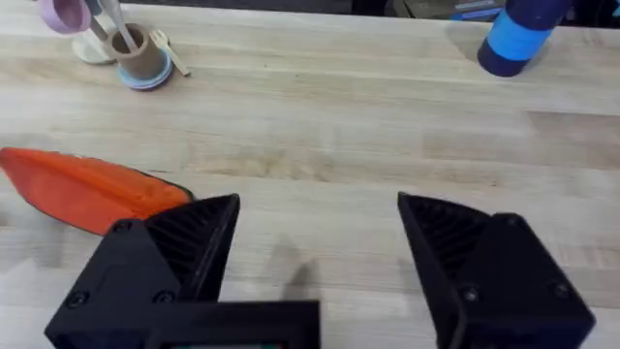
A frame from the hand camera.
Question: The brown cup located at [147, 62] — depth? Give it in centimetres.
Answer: 51.3

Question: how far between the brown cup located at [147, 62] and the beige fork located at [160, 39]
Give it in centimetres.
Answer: 9.1

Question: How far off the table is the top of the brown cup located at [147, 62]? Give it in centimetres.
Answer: 6.7

